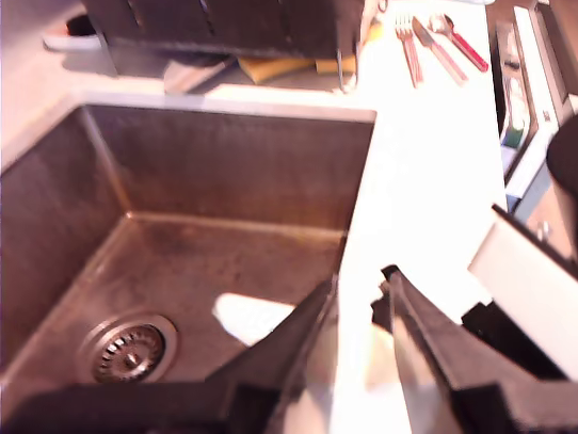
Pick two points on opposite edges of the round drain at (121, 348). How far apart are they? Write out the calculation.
Actual span ~ 10.5 cm
Opposite edges: (80, 350), (176, 347)
Span in the image = sqrt((176 - 80)**2 + (350 - 347)**2) = 96 px
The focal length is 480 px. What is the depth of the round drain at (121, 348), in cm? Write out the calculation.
Distance = focal length * actual span / span in the image = 480 * 10.5 / 96 = 52.5 cm
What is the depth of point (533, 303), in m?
0.145
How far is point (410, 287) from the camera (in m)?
0.119
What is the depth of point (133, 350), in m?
0.539
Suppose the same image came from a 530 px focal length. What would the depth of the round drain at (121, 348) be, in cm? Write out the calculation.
Distance = focal length * actual span / span in the image = 530 * 10.5 / 96 = 58.0 cm
